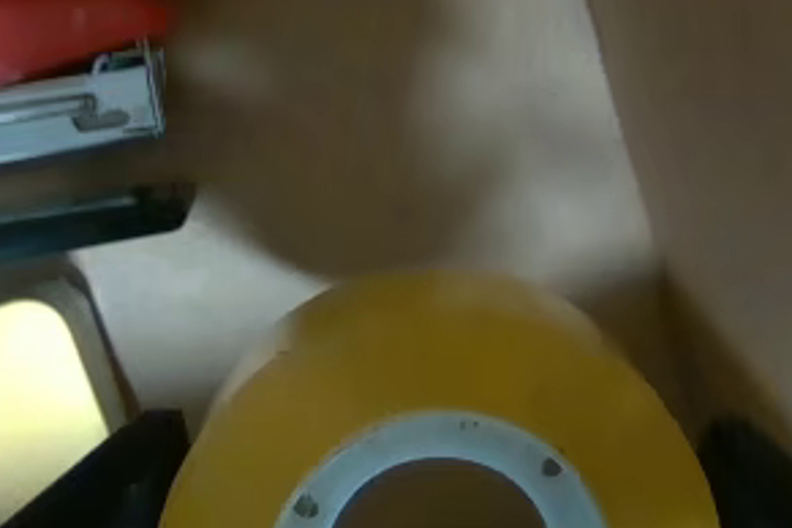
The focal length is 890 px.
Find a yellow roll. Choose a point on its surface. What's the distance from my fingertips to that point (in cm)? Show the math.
Where the fingertips would meet: pixel (425, 462), depth ~ 9.5 cm
Yellow roll: pixel (431, 366), depth ~ 8.0 cm
Forward = object depth - fingertip depth = 8.0 - 9.5 = -1.5 cm
Right of the fingertips ~ 0.1 cm
Down from the fingertips ~ -1.4 cm
Straight-line distance = sqrt(forward**2 + right**2 + down**2) = sqrt((-1.5)**2 + 0.1**2 + (-1.4)**2) = 2.1 cm
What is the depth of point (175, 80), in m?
0.142
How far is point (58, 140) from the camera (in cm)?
12.7
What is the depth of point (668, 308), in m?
0.161
